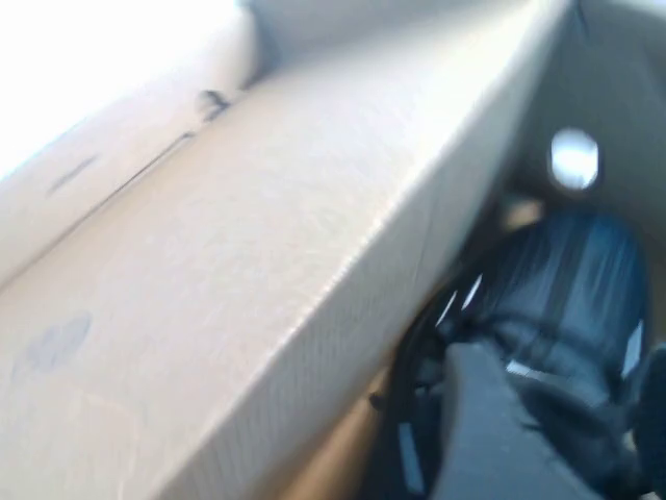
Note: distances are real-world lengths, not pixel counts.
The spot at pixel 451,481 is how far from the spot at pixel 655,418?
54mm
In terms of depth, which comes first from the camera: the spot at pixel 655,418 or the spot at pixel 564,50?
the spot at pixel 655,418
distance from camera to the spot at pixel 92,152?
333mm
How far from the camera would you say the spot at pixel 630,207 is?
334mm
Which object has the greater depth, the spot at pixel 451,481 or the spot at pixel 106,151?
the spot at pixel 106,151
how far is the spot at pixel 103,170 from the spot at pixel 106,151 in real life
11mm
depth from camera for the spot at pixel 103,170
337mm
